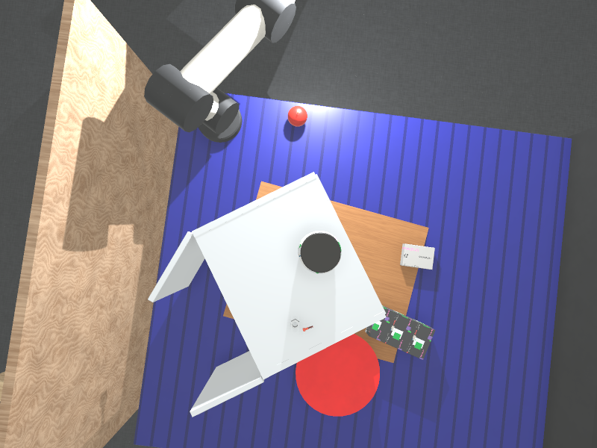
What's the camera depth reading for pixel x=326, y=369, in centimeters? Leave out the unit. 113.3
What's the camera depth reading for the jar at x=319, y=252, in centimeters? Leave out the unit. 74.3
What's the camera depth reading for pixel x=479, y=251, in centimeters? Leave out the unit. 116.3
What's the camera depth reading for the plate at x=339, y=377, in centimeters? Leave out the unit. 113.3
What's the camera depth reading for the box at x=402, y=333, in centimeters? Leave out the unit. 108.8
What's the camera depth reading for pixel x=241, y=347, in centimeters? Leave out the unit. 113.8
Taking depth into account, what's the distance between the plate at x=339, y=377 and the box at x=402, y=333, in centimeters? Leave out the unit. 23.8
